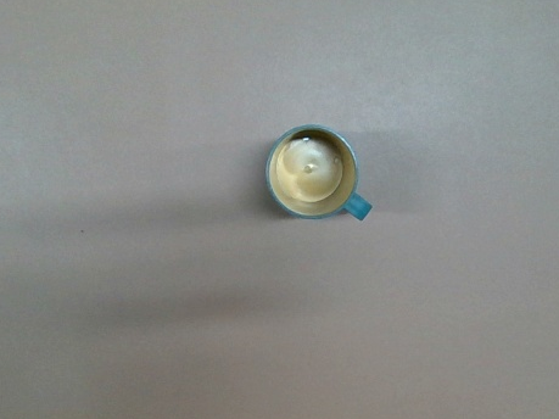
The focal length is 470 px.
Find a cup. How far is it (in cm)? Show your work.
Position in the image: (312, 162)
Endpoints: (266, 170), (357, 172)
Size in pixels = sqrt((357 - 266)^2 + (172 - 170)^2) = 91 px
Actual size ≈ 9.3 cm
Distance from the camera = focal length * actual size / size in pixels = 470 * 9.3 / 91 = 48.0 cm
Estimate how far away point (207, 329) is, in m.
0.562
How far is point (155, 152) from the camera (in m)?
0.507
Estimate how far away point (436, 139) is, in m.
0.500
